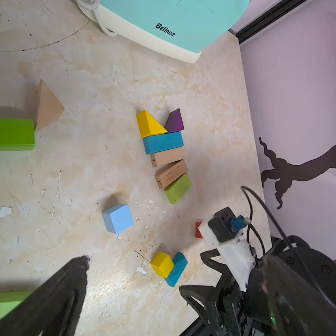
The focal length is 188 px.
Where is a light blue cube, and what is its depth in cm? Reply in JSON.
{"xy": [118, 218], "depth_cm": 26.6}
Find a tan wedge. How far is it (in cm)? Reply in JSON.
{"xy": [47, 106], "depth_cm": 22.7}
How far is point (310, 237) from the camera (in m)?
0.64
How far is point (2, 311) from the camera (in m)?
0.18
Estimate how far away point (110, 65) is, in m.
0.33
